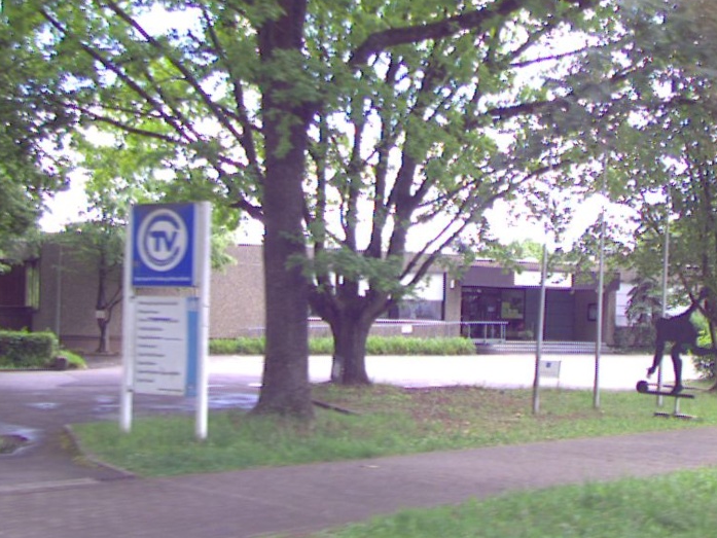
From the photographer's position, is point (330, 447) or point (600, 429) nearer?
point (330, 447)

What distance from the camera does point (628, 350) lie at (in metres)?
46.8

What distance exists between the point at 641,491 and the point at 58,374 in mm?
21891

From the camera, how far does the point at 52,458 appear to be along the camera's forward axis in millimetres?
11289

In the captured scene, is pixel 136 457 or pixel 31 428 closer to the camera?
pixel 136 457

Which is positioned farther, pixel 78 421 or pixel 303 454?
pixel 78 421

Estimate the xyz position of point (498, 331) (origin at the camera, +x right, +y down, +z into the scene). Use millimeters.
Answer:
(6859, 2991, 50108)

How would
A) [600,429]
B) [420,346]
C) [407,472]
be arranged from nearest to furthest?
[407,472], [600,429], [420,346]

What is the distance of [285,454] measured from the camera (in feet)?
38.1

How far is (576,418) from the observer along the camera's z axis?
17.3 metres

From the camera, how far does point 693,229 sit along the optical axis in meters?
27.4

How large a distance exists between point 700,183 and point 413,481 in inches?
785

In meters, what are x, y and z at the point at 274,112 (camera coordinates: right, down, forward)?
(-1.01, -1.78, 12.27)

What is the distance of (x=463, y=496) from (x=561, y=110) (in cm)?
327

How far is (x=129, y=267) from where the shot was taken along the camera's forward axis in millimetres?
13091

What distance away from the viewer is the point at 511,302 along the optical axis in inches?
1987

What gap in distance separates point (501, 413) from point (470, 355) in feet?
74.4

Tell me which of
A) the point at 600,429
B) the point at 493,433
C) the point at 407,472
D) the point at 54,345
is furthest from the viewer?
the point at 54,345

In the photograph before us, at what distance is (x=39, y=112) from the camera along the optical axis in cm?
2859

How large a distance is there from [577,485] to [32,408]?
11.4m

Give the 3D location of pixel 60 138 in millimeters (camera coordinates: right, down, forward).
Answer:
(-8183, -3441, 28192)

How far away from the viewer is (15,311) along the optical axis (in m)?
44.8

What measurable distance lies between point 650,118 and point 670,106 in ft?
1.46
